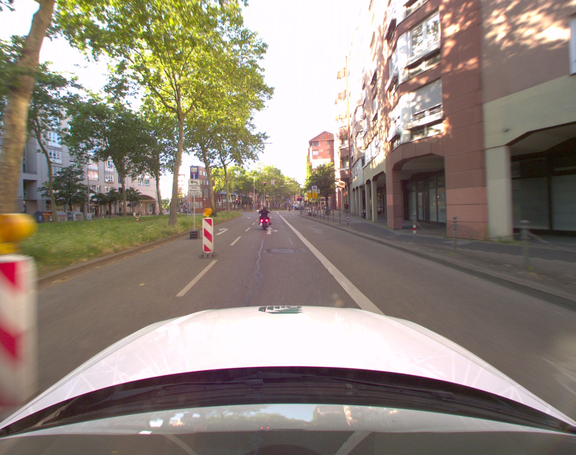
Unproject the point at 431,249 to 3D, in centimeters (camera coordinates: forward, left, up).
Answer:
(857, -443, -66)

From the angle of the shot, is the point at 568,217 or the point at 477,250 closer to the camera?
the point at 477,250

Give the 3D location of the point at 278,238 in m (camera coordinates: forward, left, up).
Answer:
(13.15, 0.54, -0.50)

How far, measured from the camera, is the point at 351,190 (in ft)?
115

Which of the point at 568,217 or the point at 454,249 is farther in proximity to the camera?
the point at 568,217

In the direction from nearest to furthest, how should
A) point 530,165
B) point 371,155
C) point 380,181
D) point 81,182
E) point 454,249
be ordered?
point 454,249
point 530,165
point 380,181
point 371,155
point 81,182

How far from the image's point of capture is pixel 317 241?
1180 cm

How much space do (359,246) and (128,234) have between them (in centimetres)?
964

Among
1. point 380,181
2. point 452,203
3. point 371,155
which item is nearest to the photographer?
point 452,203

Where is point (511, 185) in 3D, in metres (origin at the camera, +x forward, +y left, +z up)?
(10.98, -8.97, 1.71)

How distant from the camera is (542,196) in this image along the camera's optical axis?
10.2 meters

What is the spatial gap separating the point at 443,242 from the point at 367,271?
4.75 meters

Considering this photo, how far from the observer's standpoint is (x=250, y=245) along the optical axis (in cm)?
1077

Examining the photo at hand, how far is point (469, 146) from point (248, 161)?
32.1 meters

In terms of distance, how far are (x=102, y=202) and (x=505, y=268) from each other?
53979mm

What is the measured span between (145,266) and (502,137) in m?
11.6

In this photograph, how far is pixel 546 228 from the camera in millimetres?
10200

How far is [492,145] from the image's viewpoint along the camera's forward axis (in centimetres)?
896

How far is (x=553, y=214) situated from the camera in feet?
32.8

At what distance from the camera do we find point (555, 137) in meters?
8.94

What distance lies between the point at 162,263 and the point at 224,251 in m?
2.35

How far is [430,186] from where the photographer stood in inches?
649

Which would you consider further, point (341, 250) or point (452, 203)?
point (452, 203)
